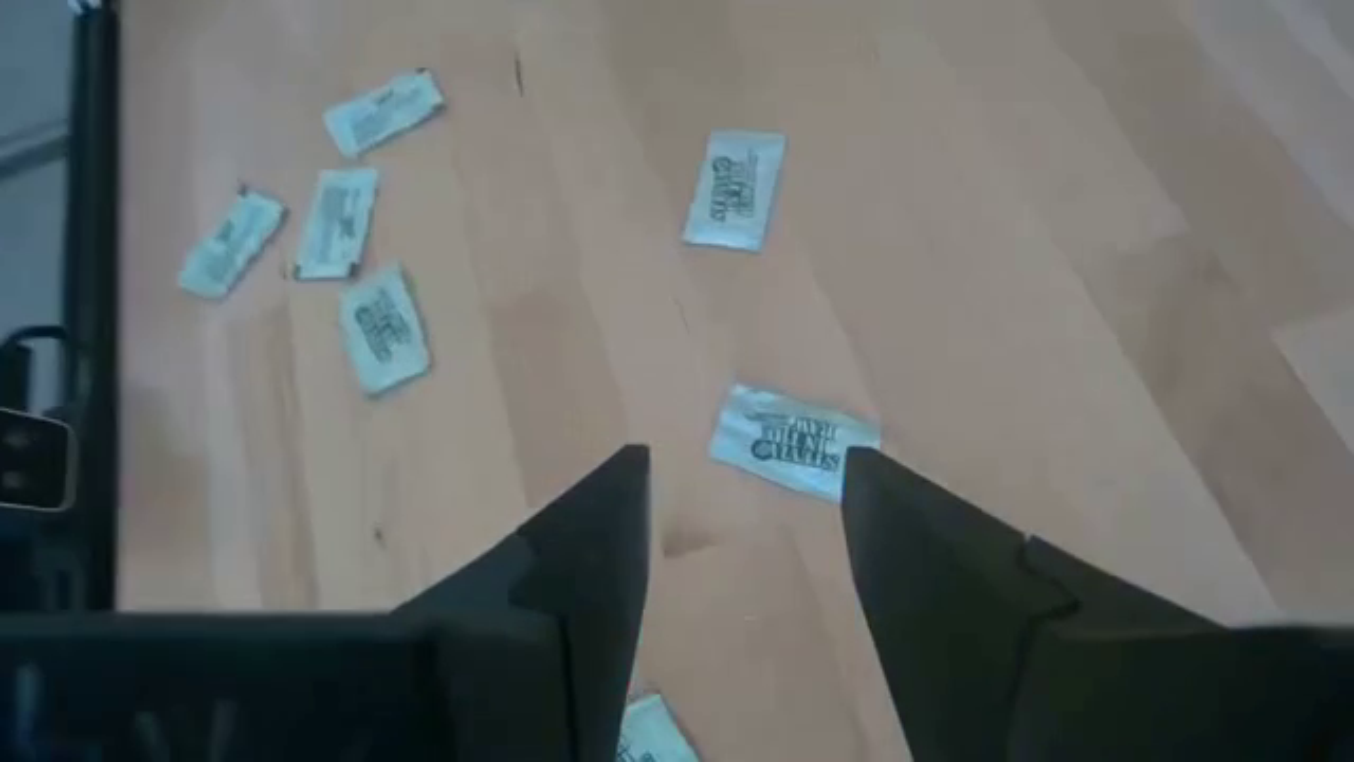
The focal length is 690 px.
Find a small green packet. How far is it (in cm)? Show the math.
Position in the image: (383, 331)
Edge pixels: (347, 342), (417, 318)
Span in the image = sqrt((417 - 347)**2 + (342 - 318)**2) = 74 px
Real span ~ 3.4 cm
Distance = focal length * real span / span in the image = 690 * 3.4 / 74 = 31.7 cm
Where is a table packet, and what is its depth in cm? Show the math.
Position in the image: (783, 437)
Edge pixels: (782, 483), (807, 405)
Span in the image = sqrt((807 - 782)**2 + (483 - 405)**2) = 82 px
Real span ~ 3.2 cm
Distance = focal length * real span / span in the image = 690 * 3.2 / 82 = 26.9 cm
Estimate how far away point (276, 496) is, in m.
0.287
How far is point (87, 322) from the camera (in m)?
0.327
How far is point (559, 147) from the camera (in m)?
0.332
